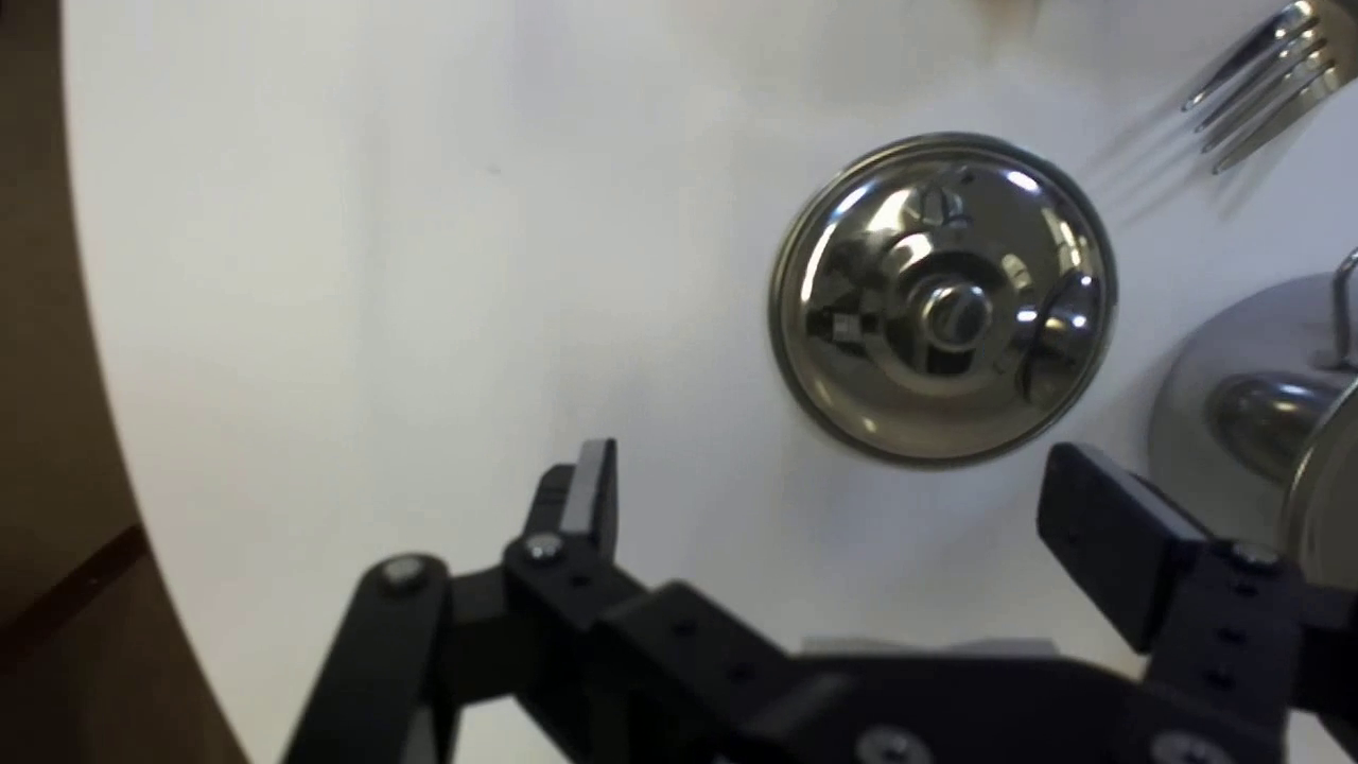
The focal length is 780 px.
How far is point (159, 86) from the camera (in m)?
0.227
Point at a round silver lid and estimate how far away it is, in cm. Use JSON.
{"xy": [945, 297], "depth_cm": 21.4}
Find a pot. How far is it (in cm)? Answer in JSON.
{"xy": [1241, 423], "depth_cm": 18.8}
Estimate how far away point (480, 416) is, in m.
0.241
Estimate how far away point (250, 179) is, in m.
0.231
